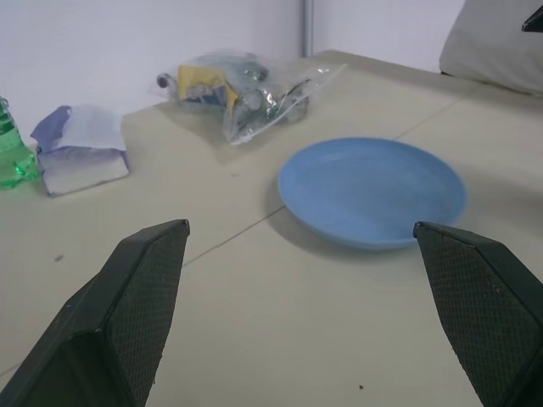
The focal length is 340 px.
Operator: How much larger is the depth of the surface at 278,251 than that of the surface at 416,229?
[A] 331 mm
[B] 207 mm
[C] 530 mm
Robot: B
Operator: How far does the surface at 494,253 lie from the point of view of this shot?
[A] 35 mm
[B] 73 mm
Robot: B
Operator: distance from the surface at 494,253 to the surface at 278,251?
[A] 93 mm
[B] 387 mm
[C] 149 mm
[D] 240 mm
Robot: D
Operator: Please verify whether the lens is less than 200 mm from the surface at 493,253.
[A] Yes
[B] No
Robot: A
